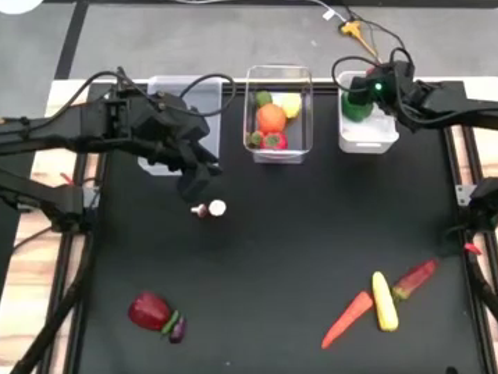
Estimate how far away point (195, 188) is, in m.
0.732
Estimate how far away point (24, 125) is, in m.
0.663
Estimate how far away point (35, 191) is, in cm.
84.2
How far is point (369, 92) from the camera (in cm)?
98.4
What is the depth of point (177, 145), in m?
0.746
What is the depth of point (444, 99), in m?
0.819
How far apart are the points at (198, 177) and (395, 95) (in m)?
0.423
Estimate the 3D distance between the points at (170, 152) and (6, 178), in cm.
30.6
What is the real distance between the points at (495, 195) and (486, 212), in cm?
5.1
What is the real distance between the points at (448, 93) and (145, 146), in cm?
55.5
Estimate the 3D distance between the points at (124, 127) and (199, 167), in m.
0.138
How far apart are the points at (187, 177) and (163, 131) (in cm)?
9.7
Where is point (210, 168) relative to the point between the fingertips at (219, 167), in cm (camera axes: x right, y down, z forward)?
-1.1, 0.1, -4.4
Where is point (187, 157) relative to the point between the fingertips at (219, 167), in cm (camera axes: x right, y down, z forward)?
-4.7, -2.0, -8.1
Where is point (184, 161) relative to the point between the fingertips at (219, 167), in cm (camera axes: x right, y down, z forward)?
-5.2, -1.3, -8.3
